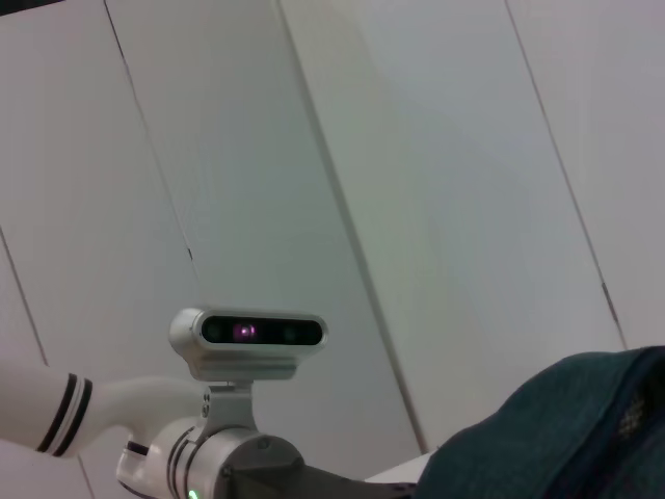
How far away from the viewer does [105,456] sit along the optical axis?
4.596 feet

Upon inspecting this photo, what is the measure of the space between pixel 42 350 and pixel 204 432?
3.866 feet

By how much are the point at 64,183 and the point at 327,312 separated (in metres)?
0.664

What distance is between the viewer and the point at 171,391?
441 mm

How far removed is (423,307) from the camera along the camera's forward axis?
1199 millimetres

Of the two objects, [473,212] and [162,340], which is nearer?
[473,212]

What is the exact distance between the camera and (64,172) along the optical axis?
4.702 feet

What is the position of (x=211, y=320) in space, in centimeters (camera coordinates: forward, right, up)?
(36.6, -7.4, -4.0)

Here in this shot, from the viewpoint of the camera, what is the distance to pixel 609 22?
0.562m

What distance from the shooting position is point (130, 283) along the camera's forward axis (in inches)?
56.48

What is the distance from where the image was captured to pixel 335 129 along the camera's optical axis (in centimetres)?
137.9

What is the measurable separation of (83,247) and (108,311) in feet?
0.504

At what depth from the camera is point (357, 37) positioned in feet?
3.557

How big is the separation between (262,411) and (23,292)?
1.947 feet

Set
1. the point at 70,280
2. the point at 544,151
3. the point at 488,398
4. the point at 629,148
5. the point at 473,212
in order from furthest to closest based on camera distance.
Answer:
the point at 70,280 > the point at 488,398 > the point at 473,212 > the point at 544,151 > the point at 629,148

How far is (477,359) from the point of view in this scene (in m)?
1.040

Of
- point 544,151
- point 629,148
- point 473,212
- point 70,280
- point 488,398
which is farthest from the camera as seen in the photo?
point 70,280

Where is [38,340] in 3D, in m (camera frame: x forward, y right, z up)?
(1.405, -0.664, -0.194)

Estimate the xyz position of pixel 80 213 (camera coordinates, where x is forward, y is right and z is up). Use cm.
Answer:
(143.2, -58.4, 8.8)

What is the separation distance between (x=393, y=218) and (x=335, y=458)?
611 millimetres

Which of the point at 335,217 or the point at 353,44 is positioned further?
the point at 335,217

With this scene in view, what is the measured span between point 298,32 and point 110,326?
2.566ft

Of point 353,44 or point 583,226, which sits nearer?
point 583,226
